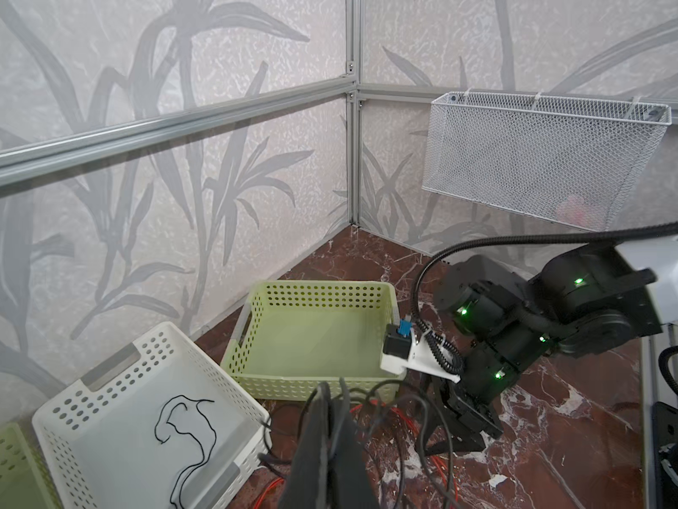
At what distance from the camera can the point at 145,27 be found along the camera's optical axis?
40.3cm

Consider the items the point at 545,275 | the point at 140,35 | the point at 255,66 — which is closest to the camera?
the point at 545,275

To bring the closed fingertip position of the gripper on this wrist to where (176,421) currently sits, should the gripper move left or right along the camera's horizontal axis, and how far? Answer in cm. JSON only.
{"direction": "left", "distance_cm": 26.6}

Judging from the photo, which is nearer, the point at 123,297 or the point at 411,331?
the point at 411,331

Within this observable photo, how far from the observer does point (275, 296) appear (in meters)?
0.623

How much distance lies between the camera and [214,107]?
48.8 centimetres

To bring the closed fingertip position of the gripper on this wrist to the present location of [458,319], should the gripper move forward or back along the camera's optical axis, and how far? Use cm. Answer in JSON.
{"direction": "forward", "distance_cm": 21.8}

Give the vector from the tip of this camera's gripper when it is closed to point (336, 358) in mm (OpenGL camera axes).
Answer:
(-2, -137, -455)

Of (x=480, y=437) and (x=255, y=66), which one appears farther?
(x=255, y=66)

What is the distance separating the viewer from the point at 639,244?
260 mm

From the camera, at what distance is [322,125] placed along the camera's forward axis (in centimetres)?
75.1

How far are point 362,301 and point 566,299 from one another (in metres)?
0.387

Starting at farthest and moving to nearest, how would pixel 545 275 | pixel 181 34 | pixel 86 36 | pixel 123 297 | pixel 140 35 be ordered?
pixel 123 297
pixel 181 34
pixel 140 35
pixel 86 36
pixel 545 275

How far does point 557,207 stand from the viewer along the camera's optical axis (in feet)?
1.791

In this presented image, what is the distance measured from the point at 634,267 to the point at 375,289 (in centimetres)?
39.6

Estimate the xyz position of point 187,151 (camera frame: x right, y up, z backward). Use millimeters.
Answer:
(-275, 173, -504)

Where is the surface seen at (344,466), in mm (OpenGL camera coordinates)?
(1, -46, -66)

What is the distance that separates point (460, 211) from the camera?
766mm

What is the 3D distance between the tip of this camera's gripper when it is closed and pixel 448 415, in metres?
0.285

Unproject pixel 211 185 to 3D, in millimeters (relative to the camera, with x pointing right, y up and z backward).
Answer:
(-257, 129, -562)

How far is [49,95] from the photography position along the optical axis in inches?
13.71

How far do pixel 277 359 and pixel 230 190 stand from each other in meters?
0.340

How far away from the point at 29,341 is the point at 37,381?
0.233 feet

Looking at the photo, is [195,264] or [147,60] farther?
[195,264]

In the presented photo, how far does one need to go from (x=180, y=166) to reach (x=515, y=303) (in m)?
0.544

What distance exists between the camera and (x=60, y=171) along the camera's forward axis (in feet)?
1.242

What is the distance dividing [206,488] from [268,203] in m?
0.519
